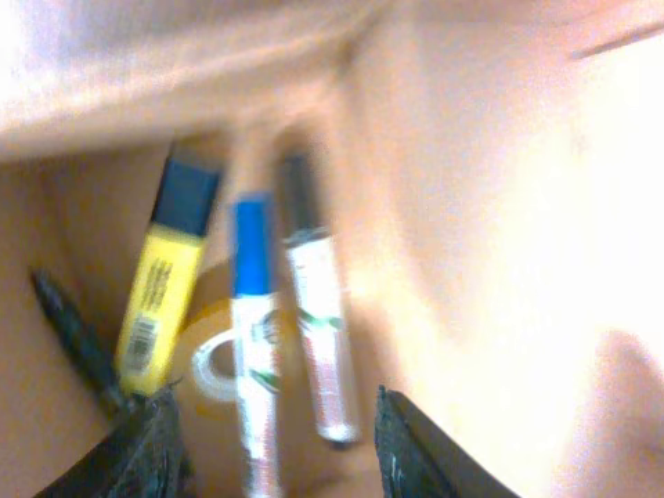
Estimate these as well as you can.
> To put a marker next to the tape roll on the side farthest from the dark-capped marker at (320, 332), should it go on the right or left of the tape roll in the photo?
left
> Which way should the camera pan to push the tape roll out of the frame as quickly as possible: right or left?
right
